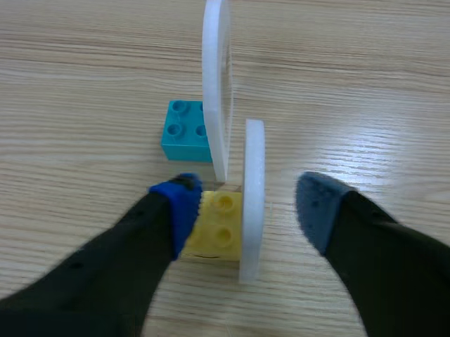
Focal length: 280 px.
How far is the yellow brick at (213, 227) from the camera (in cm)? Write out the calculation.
Actual size: about 3.2 cm
Edges: (211, 258), (216, 191)
Size in the image = sqrt((216 - 211)^2 + (258 - 191)^2) = 67 px
Distance from the camera = focal length * actual size / size in the image = 280 * 3.2 / 67 = 13.4 cm
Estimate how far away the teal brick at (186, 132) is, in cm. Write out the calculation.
Actual size: about 3.5 cm
Edges: (185, 161), (188, 101)
Size in the image = sqrt((188 - 185)^2 + (161 - 101)^2) = 60 px
Distance from the camera = focal length * actual size / size in the image = 280 * 3.5 / 60 = 16.3 cm
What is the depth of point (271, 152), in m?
0.18
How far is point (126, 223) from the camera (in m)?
0.09
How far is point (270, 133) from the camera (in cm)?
18.3
